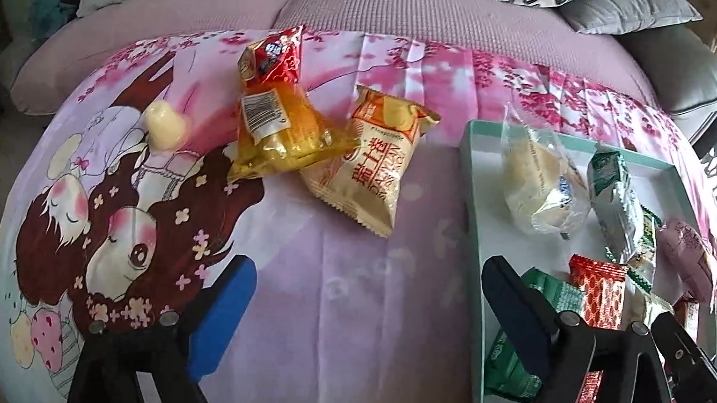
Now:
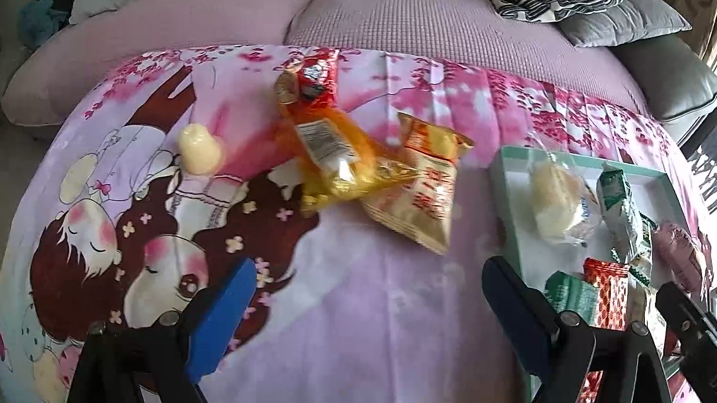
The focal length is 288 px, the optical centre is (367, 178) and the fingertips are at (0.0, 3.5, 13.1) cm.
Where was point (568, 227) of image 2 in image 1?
[539, 210]
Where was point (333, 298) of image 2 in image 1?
[265, 276]
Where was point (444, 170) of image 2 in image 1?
[394, 142]
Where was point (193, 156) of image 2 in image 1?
[157, 132]
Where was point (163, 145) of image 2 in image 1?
[137, 124]
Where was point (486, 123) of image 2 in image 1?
[464, 101]
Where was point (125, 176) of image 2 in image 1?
[101, 153]
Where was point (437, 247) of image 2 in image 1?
[380, 229]
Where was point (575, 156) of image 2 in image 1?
[564, 136]
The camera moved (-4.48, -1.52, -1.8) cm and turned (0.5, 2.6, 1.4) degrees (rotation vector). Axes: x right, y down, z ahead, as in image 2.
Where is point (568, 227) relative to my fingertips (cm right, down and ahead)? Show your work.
Same point in image 1: (539, 210)
Lens distortion: too large to triangulate
Depth ≈ 14.5 cm
Right of the camera ≈ 12.5 cm
Down from the camera ≈ 3.0 cm
From the fingertips = (right, down, depth) − fingertips = (12.5, 3.0, 14.5) − (0.0, 3.5, 13.1) = (12.5, -0.5, 1.4) cm
If I closed now, would that point be between the fingertips? no
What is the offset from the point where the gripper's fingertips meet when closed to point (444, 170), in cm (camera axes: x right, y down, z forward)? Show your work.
Same point in image 1: (394, 142)
Lens distortion: small
Corrected for the turn = (394, 142) rotated by (-0.5, -2.6, -1.4) degrees = (380, 144)
Parallax in x = 380 − 444 = -64 px
Pixels from centre = 380 − 367 = 13 px
Depth = (focal length × move right − pixels from centre × move ahead) / parallax = (288 × (-4.48) − 13 × (-1.8)) / (-64) = (-1290.24 − (-23.4)) / (-64) = -1266.84 / (-64) = 19.8 cm
Right of the camera ≈ 5.5 cm
Down from the camera ≈ -0.6 cm
From the fingertips = (right, down, depth) − fingertips = (5.5, -0.6, 19.8) − (0.0, 3.5, 13.1) = (5.5, -4.1, 6.7) cm
If I closed now, would that point be between the fingertips? no
